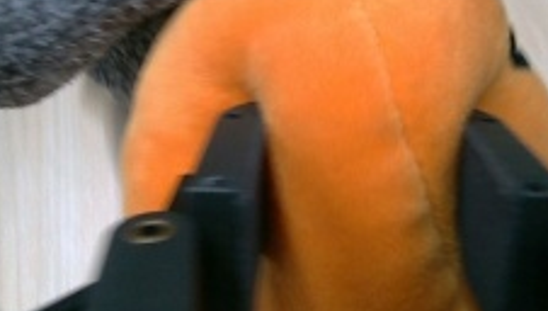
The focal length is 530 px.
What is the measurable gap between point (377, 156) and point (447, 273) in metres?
0.021

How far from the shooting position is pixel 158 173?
0.317ft

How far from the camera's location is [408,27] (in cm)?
9.0

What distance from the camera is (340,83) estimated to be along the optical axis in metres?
0.100

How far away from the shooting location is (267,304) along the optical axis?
92 mm

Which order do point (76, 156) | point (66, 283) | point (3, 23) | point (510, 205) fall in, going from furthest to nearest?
point (76, 156) > point (66, 283) > point (3, 23) > point (510, 205)

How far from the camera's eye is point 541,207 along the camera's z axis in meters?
0.067

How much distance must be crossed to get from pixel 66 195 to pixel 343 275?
164 millimetres

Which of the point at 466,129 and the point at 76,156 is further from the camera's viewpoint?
the point at 76,156

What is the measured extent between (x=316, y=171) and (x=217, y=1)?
0.150 ft

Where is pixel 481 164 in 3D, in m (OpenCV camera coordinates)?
(0.031, 0.001, 0.077)

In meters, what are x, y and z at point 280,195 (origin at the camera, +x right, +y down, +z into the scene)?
(0.001, 0.006, 0.087)

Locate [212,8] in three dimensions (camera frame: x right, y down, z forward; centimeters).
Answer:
(-1.3, -3.1, 10.9)

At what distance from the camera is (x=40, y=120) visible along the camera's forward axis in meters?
0.237

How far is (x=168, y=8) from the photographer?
0.124 metres

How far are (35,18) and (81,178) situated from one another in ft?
0.362

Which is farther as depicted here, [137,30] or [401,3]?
[137,30]

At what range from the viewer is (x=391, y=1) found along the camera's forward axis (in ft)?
0.326

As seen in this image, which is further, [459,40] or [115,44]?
[115,44]

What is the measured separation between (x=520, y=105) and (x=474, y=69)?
2.0 cm

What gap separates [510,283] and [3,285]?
0.186 meters

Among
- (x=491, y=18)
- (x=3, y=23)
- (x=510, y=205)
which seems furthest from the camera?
(x=3, y=23)

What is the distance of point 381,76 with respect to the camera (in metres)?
0.092
